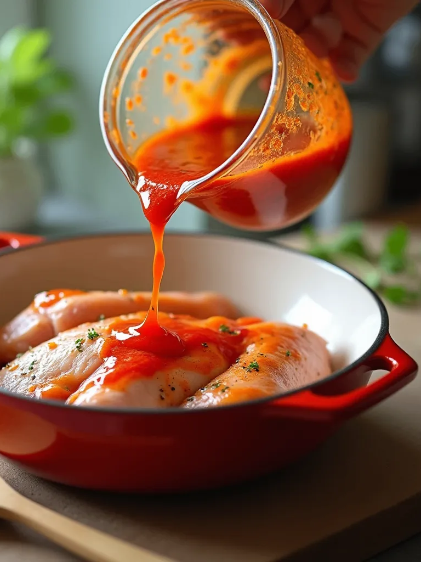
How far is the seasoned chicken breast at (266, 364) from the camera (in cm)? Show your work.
Endpoints: (181, 405), (330, 374)
Actual size ≈ 9.1 cm
Apparent size = √((330 - 181)² + (405 - 374)²) = 152 px
Focal length ≈ 1020 px
Depth = focal length · actual size / apparent size = 1020 · 9.1 / 152 = 61.1 cm
